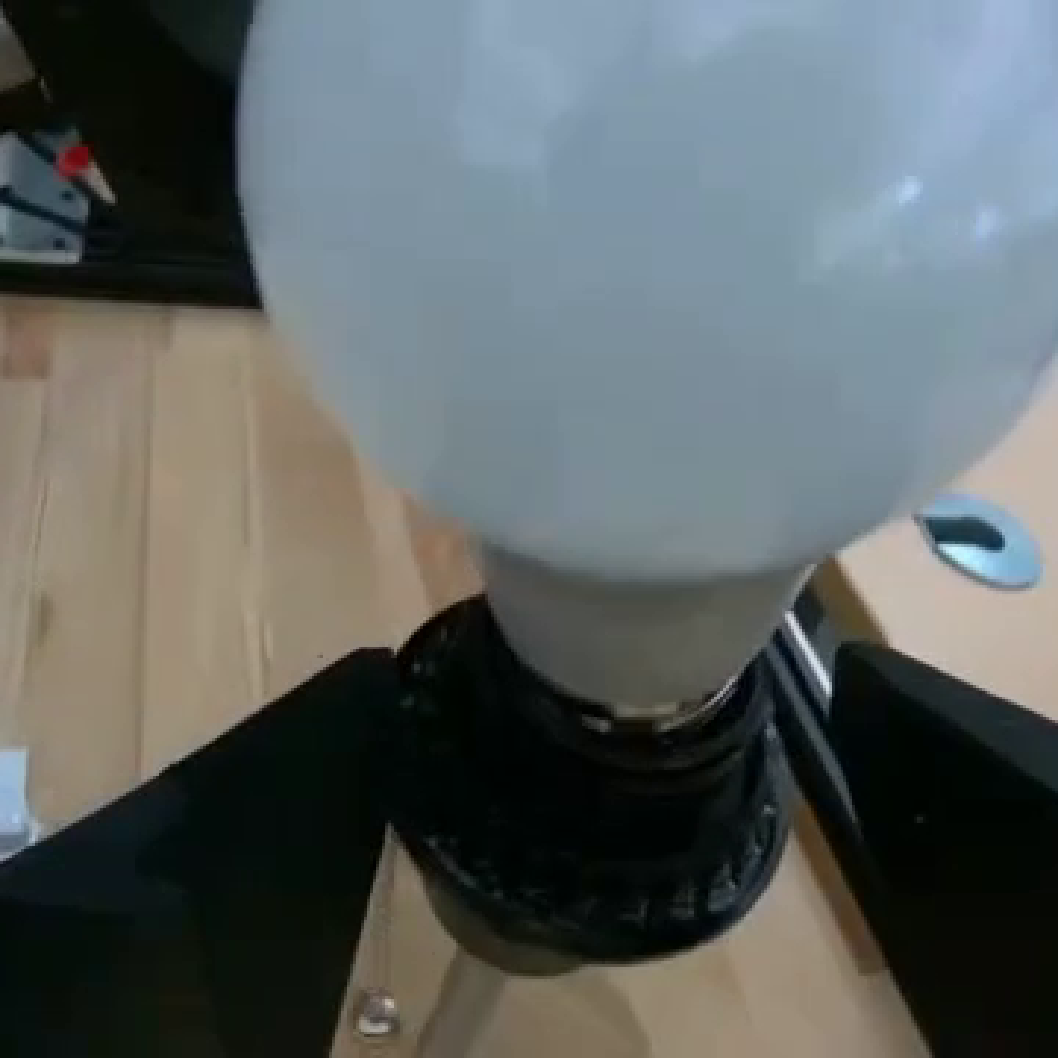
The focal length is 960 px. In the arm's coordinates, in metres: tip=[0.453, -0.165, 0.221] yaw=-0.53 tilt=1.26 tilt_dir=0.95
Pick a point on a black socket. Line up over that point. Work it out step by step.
Black socket: pixel (589, 794)
Spot straight below the gripper: below the image
Error right in the image ~ -0.006 m
Error up in the image ~ -0.014 m, after correcting for the viewing angle (in raw pixels, the point is above the landing spot)
Image right, in the arm's axes = (cos(yaw), sin(yaw)) = (cos(-0.53), sin(-0.53)) = (0.863, -0.506)
Image up, in the arm's axes = (-sin(yaw), cos(yaw)) = (0.506, 0.863)
Move = error right * image right + error up * image up = -0.006 * (0.863, -0.506) + (-0.014) * (0.506, 0.863) = (-0.012, -0.009) m
New position = tip + move = (0.453, -0.165) + (-0.012, -0.009) = (0.441, -0.174) m
Distance to move = sqrt((-0.012)**2 + (-0.009)**2) = 0.015 m
Lined up to begin with (within 0.02 m)? 0.015 < 0.02, so yes
